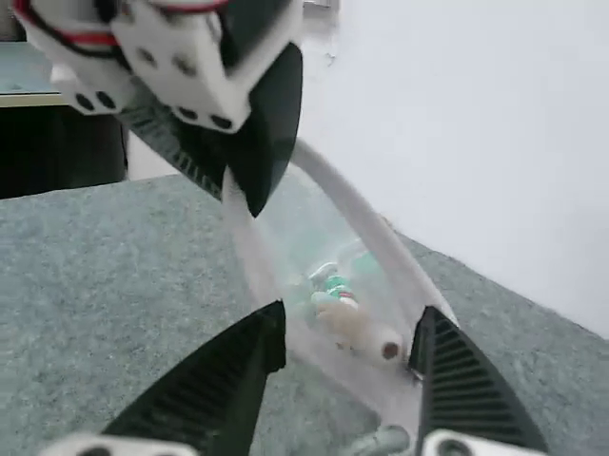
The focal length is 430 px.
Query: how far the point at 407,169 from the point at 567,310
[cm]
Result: 20.7cm.
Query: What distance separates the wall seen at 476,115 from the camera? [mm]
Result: 408mm.
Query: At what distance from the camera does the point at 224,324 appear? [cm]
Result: 32.1cm.
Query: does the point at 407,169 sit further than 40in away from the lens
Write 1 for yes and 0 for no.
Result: 0
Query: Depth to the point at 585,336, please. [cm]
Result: 34.6cm.
